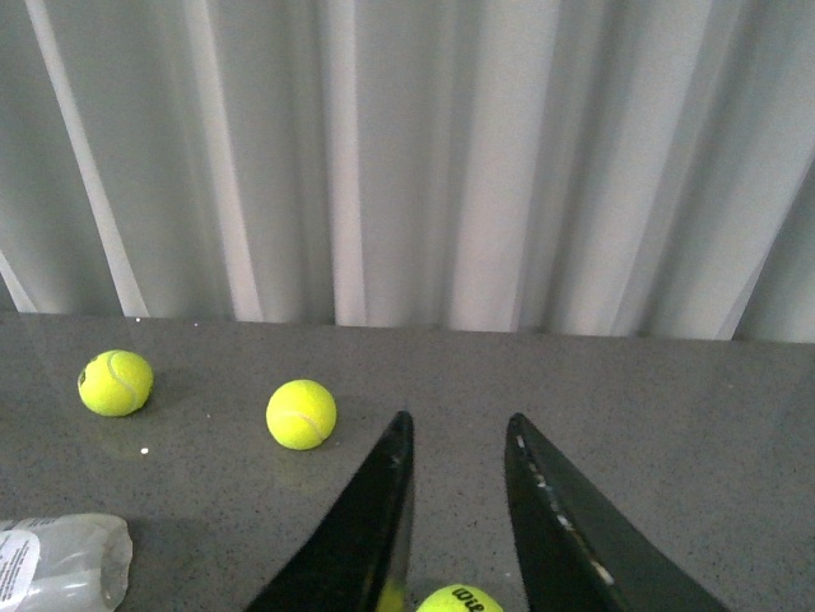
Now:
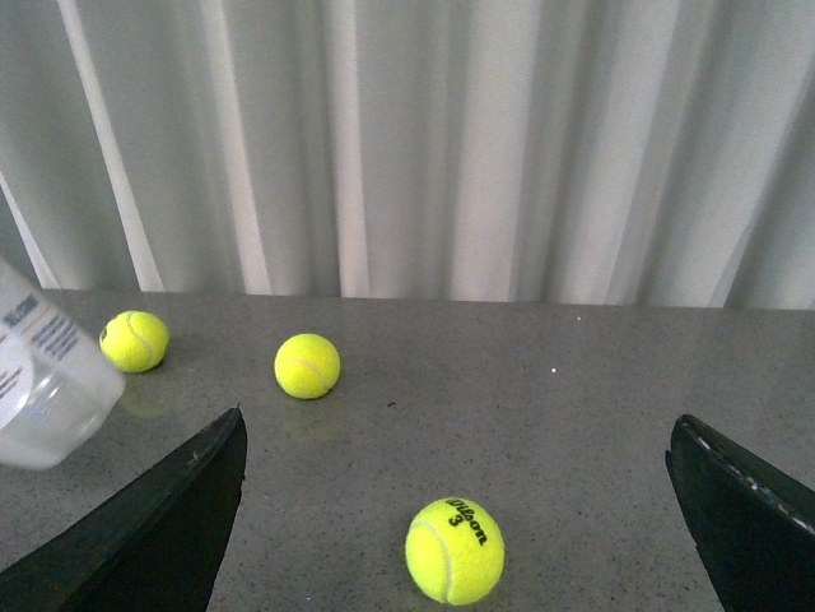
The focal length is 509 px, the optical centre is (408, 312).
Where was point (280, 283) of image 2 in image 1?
[272, 309]
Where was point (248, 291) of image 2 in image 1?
[238, 317]
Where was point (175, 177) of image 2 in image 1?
[159, 199]
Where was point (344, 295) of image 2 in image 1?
[339, 322]
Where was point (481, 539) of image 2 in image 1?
out of view
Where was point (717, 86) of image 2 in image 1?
[737, 114]
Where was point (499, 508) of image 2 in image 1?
[506, 581]
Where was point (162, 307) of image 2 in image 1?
[146, 337]
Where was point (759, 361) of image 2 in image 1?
[770, 403]
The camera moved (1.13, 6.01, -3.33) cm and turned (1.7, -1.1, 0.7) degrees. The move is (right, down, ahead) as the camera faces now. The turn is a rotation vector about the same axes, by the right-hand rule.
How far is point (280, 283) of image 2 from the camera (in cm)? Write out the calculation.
Match in image 1: (272, 309)
Lens distortion: small
Without the rotation = (272, 309) rotated by (-1.7, 1.1, -0.7) degrees = (282, 326)
Parallax in y = 326 - 283 = 43 px
Pixels from centre = 326 - 312 = 14 px
Depth = (focal length * move down - pixels from centre * move ahead) / parallax = (509 * 6.01 - 14 * (-3.33)) / 43 = (3059.09 - (-46.62)) / 43 = 3105.71 / 43 = 72.2 cm
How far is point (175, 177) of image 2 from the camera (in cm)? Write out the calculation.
Match in image 1: (159, 199)
Lens distortion: small
Without the rotation = (159, 199) rotated by (-1.7, 1.1, -0.7) degrees = (171, 219)
Parallax in y = 219 - 177 = 42 px
Pixels from centre = 219 - 312 = -93 px
Depth = (focal length * move down - pixels from centre * move ahead) / parallax = (509 * 6.01 - (-93) * (-3.33)) / 42 = (3059.09 - 309.69) / 42 = 2749.4 / 42 = 65.5 cm
